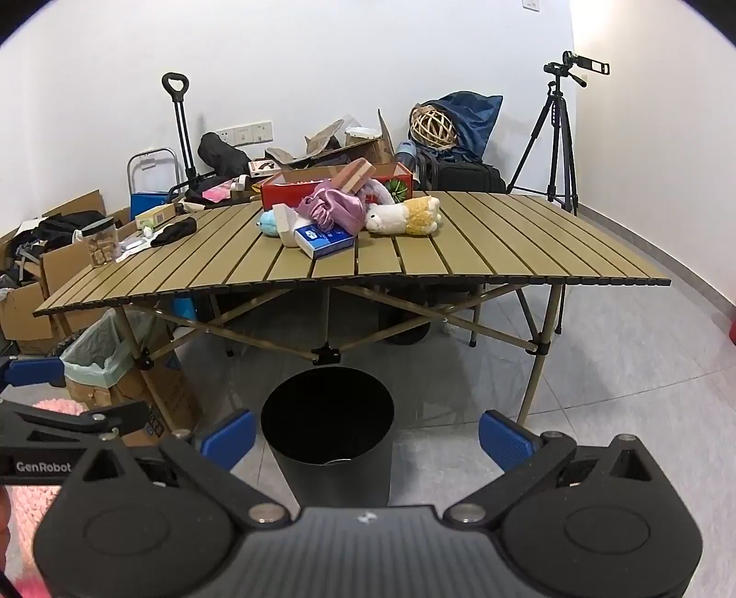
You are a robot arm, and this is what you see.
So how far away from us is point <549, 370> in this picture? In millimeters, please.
978 mm.

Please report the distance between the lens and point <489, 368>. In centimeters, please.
101.0 cm.

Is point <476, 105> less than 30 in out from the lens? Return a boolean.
False

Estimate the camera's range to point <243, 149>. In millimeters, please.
1284 mm.

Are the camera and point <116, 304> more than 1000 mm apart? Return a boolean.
False

